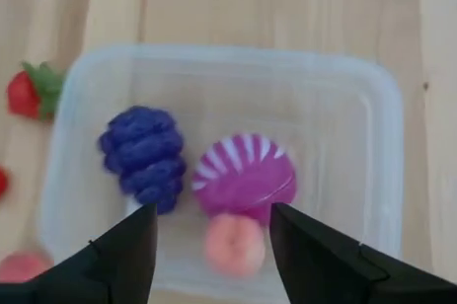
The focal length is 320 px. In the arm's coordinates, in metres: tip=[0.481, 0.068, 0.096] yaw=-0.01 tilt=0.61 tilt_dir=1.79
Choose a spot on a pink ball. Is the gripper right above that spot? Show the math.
Pink ball: at (245, 179)
Going straight down, the gripper lands at: (219, 222)
Offset right in the image ≈ 0.014 m
Offset up in the image ≈ 0.020 m
Image right, in the arm's axes = (cos(yaw), sin(yaw)) = (cos(-0.01), sin(-0.01)) = (1.000, -0.010)
Image up, in the arm's axes = (-sin(yaw), cos(yaw)) = (0.010, 1.000)
Move = offset right × image right + offset up × image up = 0.014 × (1.000, -0.010) + 0.020 × (0.010, 1.000) = (0.014, 0.020) m
Target = tip + move = (0.481, 0.068) + (0.014, 0.020) = (0.495, 0.088) m
Distance to move = √(0.014² + 0.020²) = 0.024 m
Lined up (within 0.02 m)? 0.024 ≥ 0.02, so no
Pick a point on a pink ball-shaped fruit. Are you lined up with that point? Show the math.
Pink ball-shaped fruit: at (234, 242)
Going straight down, the gripper lands at: (219, 222)
Offset right in the image ≈ 0.007 m
Offset up in the image ≈ -0.010 m
Image right, in the arm's axes = (cos(yaw), sin(yaw)) = (cos(-0.01), sin(-0.01)) = (1.000, -0.010)
Image up, in the arm's axes = (-sin(yaw), cos(yaw)) = (0.010, 1.000)
Move = offset right × image right + offset up × image up = 0.007 × (1.000, -0.010) + (-0.010) × (0.010, 1.000) = (0.007, -0.010) m
Target = tip + move = (0.481, 0.068) + (0.007, -0.010) = (0.488, 0.058) m
Distance to move = √(0.007² + (-0.010)²) = 0.012 m
Lined up (within 0.02 m)? 0.012 < 0.02, so yes
